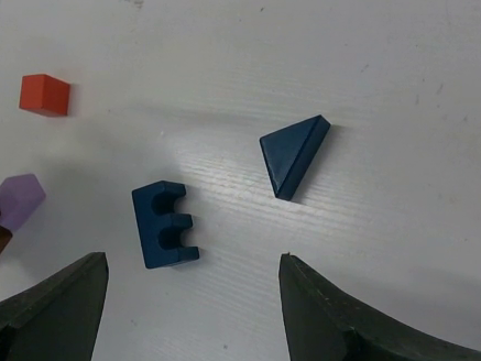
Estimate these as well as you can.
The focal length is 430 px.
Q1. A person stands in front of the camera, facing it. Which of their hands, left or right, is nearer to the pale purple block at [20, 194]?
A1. right

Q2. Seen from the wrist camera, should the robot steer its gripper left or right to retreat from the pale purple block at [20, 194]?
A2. right

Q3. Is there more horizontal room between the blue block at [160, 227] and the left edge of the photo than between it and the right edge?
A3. no

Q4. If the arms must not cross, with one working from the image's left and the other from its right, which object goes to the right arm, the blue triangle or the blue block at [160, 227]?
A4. the blue triangle

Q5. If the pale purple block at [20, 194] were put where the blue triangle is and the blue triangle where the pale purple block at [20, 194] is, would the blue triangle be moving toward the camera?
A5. no

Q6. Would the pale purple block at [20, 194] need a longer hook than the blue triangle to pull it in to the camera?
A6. yes

